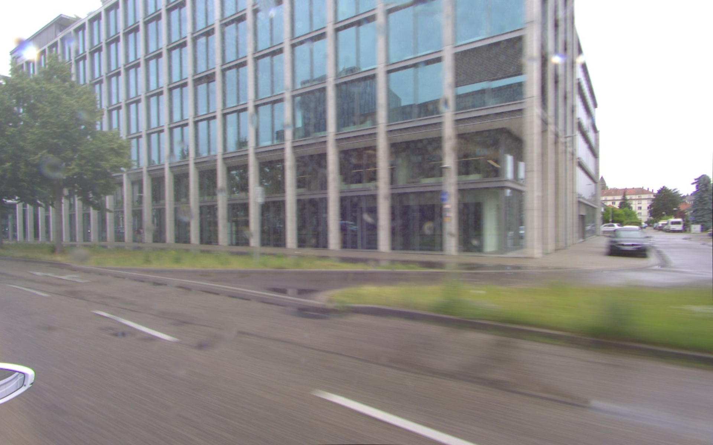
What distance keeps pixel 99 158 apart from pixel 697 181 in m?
90.6

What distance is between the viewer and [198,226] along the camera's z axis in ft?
105

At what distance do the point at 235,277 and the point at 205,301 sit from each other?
12.8 feet

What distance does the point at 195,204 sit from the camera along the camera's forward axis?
1254 inches

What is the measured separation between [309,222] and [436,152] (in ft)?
35.1

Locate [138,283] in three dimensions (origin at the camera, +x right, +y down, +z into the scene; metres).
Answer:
(-6.21, 1.50, 10.36)

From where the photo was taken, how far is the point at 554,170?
78.6ft

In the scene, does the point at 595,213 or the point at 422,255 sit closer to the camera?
the point at 422,255

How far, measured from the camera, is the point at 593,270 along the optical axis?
1384 cm

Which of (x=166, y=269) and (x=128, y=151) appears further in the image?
(x=128, y=151)

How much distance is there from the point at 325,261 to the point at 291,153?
12.4 meters

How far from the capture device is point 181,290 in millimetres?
9399

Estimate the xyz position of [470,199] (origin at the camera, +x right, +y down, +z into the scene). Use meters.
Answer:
(7.06, -1.77, 22.73)

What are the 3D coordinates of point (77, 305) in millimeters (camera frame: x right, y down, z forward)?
(-5720, 1504, 7462)

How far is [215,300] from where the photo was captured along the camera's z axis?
317 inches

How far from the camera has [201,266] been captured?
1409 cm

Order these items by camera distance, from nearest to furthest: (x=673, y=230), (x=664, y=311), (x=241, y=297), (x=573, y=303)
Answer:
(x=664, y=311) < (x=573, y=303) < (x=241, y=297) < (x=673, y=230)

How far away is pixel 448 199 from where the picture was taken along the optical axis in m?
19.6

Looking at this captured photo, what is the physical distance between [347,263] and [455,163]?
27.9ft

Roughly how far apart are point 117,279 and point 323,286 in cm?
666

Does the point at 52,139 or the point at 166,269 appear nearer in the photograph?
the point at 166,269

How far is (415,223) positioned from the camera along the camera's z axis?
75.3ft

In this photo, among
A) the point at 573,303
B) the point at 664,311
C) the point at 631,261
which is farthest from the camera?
the point at 631,261
